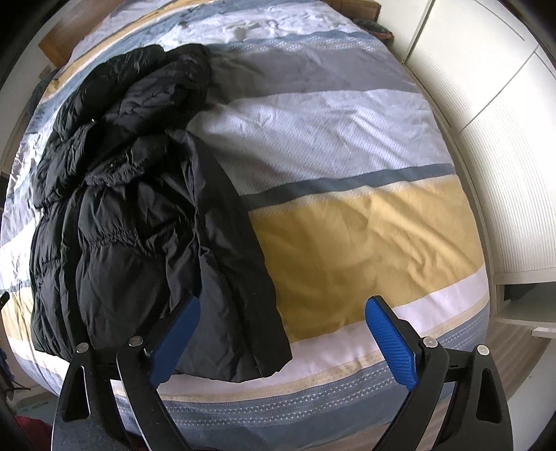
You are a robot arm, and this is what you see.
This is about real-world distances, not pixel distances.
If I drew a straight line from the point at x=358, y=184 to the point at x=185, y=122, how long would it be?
27.6 cm.
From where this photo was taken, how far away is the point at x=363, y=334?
23.0 cm.
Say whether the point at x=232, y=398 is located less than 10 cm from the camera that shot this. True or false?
False.
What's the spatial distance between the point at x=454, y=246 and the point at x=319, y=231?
22.0 cm.
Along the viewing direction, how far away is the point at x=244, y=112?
27.6 cm.
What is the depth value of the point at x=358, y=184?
26.0 cm.
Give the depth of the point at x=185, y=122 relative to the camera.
27.2 cm.
